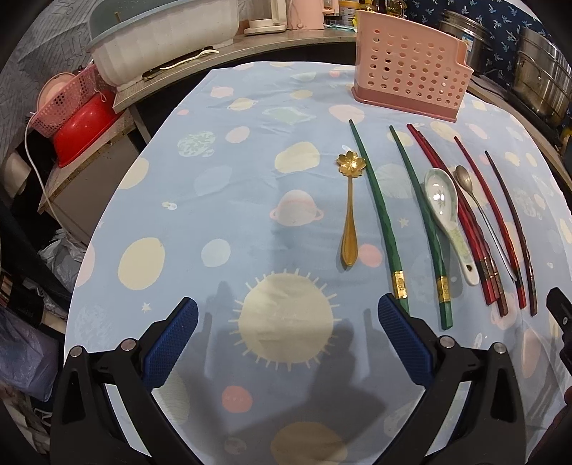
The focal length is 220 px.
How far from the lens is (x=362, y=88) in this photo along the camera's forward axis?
25.6 cm

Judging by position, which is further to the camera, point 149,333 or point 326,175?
point 326,175

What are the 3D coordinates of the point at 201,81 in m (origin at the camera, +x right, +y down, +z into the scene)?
(-0.185, -0.327, 0.369)

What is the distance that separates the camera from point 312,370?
0.115m

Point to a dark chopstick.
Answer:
[521, 232]

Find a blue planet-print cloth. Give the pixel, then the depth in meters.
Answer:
(222, 215), 0.182 meters

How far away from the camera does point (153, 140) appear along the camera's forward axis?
250 mm

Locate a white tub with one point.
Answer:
(161, 39)

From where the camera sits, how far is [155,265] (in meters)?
0.162

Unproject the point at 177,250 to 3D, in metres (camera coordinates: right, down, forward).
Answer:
(-0.092, 0.016, 0.168)

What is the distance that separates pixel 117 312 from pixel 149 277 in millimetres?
45

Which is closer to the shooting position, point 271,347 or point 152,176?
point 271,347

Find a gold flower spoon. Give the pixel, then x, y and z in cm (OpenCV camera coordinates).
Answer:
(349, 215), at (5.1, -1.4, 17.1)

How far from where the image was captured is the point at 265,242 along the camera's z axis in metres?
0.165

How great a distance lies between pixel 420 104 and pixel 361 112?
0.104 m

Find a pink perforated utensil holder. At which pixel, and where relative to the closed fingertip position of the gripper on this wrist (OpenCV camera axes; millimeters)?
[411,82], offset (179, -248, 91)

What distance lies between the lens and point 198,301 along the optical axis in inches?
5.66

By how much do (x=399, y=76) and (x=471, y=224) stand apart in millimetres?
220

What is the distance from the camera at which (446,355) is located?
0.055 meters

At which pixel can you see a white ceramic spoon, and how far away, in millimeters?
[447,215], 160 millimeters

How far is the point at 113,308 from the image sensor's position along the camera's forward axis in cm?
13.7

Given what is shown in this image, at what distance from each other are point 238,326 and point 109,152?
518mm
